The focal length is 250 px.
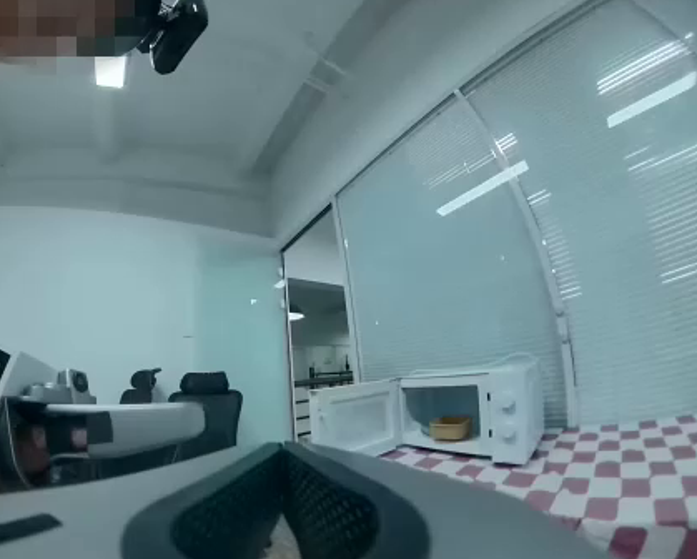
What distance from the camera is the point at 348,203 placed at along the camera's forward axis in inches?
74.28

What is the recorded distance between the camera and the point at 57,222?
129.7cm

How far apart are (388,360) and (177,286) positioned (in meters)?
1.813

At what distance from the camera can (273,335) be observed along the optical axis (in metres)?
2.263

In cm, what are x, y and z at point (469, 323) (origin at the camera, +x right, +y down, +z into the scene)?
(54.8, 18.2, 111.1)

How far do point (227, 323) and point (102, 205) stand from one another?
5.556ft

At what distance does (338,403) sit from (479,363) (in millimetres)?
693

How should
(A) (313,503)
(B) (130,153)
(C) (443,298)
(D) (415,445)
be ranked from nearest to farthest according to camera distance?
(A) (313,503) < (D) (415,445) < (C) (443,298) < (B) (130,153)

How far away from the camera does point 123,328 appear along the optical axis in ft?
4.703

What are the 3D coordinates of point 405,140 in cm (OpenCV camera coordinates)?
(37.6, -86.4, 154.5)

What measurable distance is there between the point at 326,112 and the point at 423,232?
1719 mm

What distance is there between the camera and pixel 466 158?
123.3 centimetres

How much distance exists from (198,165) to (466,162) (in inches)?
104.56

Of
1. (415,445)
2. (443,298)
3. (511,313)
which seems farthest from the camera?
(443,298)

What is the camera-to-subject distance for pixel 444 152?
1327mm

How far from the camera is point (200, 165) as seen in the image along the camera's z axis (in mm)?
2473

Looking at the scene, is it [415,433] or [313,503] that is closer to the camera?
[313,503]

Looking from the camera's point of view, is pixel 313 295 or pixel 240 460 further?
pixel 313 295

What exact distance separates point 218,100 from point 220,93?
0.074 metres

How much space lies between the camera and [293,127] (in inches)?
100.56

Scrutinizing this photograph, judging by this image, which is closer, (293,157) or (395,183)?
(395,183)

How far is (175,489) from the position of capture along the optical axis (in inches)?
1.76

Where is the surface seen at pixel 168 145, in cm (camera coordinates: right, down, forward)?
(-185.3, -157.2, 219.2)
